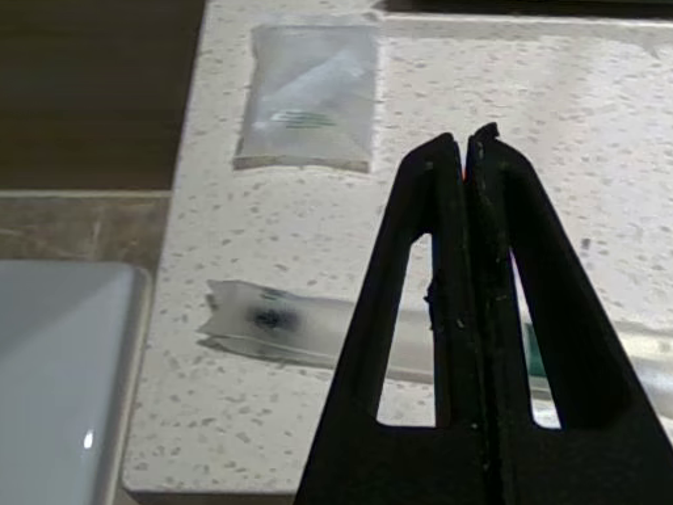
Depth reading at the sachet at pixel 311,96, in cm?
40.2 centimeters, roughly.
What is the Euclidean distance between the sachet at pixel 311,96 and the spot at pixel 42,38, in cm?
Best guess: 24.2 centimeters.
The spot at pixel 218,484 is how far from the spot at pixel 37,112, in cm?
Just about 38.4 centimeters.
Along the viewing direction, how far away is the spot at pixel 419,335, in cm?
It's about 34.7 centimeters away.
